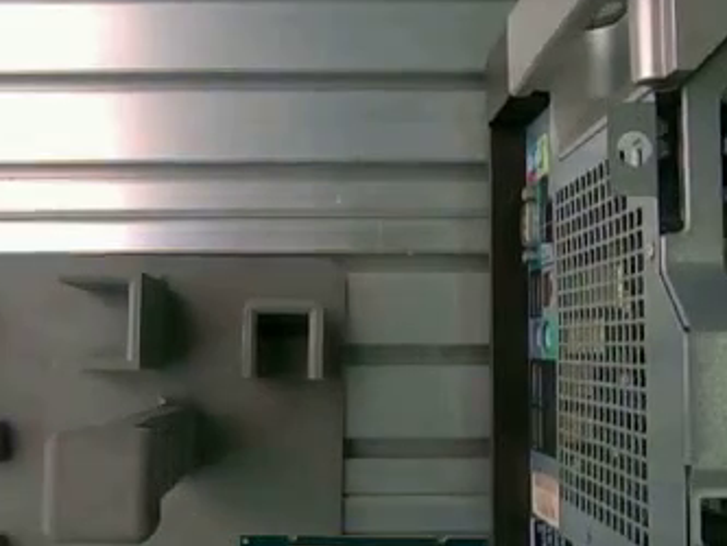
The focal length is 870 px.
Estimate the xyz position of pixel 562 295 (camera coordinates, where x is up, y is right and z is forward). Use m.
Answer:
(-0.009, 0.070, 0.313)

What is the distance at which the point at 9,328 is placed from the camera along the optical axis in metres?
0.36

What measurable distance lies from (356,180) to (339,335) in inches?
2.67

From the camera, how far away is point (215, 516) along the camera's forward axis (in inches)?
14.09

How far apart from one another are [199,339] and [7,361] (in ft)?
0.27

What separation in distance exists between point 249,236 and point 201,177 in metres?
0.03

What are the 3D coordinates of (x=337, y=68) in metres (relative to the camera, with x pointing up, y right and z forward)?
(0.089, -0.012, 0.383)

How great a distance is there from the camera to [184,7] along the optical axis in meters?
0.38

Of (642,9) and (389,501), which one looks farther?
(389,501)

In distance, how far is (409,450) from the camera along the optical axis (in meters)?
0.37

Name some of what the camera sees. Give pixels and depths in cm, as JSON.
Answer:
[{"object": "grey fixture", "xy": [88, 483], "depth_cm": 22.0}]

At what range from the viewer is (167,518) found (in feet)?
1.17

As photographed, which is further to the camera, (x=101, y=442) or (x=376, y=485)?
(x=376, y=485)

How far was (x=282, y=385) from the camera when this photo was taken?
365 millimetres

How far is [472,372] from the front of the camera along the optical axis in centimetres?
37.5

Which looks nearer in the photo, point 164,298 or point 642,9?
point 642,9

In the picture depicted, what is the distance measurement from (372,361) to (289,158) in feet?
0.31

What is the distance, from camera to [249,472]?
1.182 ft
